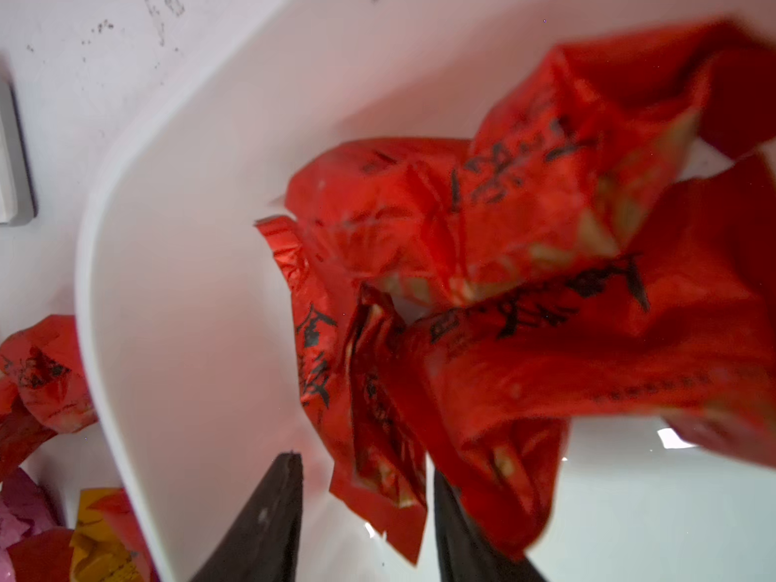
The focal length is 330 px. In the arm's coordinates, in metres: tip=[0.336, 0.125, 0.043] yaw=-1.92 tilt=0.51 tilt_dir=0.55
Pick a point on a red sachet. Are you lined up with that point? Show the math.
Red sachet: at (401, 219)
Where the gripper would land: (415, 413)
Offset right in the image ≈ 0.010 m (as if seen from straight overhead; perspective puts the point's pixel left of the landing spot)
Offset up in the image ≈ 0.066 m
Image right, in the arm's axes = (cos(yaw), sin(yaw)) = (cos(-1.92), sin(-1.92)) = (-0.342, -0.940)
Image up, in the arm's axes = (-sin(yaw), cos(yaw)) = (0.940, -0.342)
Move = offset right · image right + offset up · image up = 0.010 · (-0.342, -0.940) + 0.066 · (0.940, -0.342) = (0.059, -0.032) m
Target = tip + move = (0.336, 0.125) + (0.059, -0.032) = (0.395, 0.093) m
Length of the move = √(0.059² + (-0.032)²) = 0.067 m
Lined up (within 0.02 m)? 0.067 ≥ 0.02, so no
